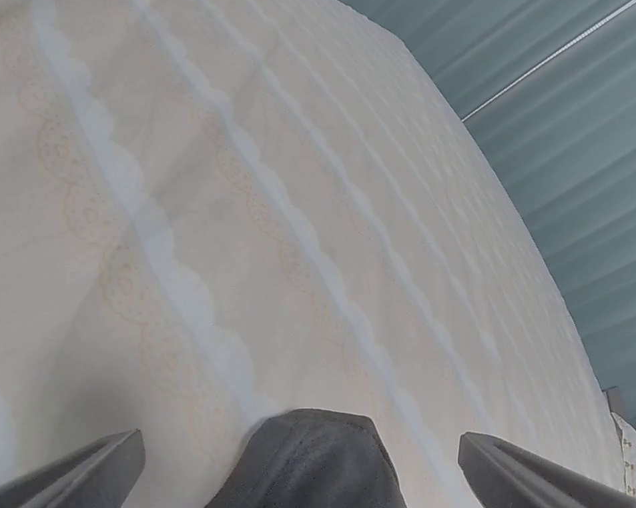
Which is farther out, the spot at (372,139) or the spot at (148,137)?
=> spot at (372,139)
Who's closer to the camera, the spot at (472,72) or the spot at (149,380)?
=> spot at (149,380)
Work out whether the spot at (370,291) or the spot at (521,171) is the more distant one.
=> spot at (521,171)
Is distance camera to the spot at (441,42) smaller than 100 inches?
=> yep
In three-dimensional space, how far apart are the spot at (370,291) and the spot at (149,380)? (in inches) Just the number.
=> 5.3
